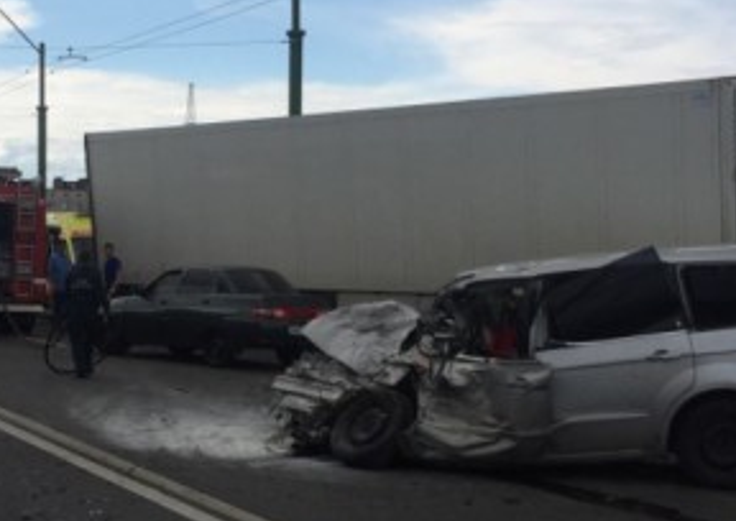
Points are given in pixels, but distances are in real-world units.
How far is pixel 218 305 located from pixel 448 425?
10324mm

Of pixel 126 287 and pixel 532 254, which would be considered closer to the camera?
pixel 532 254

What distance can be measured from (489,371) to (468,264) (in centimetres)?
980

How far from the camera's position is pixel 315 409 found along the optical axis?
1156cm

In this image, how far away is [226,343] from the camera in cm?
2079

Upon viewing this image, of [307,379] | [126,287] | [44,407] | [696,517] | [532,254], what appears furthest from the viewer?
[126,287]

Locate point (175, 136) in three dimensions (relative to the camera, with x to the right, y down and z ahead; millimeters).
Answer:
(-3548, -2273, 25776)

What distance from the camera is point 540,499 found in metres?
9.90

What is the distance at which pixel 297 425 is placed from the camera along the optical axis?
11.8 meters

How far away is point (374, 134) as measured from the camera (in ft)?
70.9

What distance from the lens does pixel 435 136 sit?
2066 centimetres

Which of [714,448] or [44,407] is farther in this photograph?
[44,407]

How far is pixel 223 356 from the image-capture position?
20883 millimetres

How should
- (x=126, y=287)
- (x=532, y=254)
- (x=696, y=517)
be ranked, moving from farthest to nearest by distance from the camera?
(x=126, y=287), (x=532, y=254), (x=696, y=517)

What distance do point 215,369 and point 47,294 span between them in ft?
22.0

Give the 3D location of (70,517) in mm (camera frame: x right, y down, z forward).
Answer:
(-1913, 1650, 8842)

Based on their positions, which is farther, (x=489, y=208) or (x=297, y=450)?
(x=489, y=208)

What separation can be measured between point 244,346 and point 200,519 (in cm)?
1193

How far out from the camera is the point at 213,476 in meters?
10.6

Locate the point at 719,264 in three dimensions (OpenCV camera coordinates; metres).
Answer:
(2.54, 0.04, 10.40)

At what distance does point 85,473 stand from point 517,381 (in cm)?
334

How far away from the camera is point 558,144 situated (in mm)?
19010

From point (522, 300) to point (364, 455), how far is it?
1.77 meters
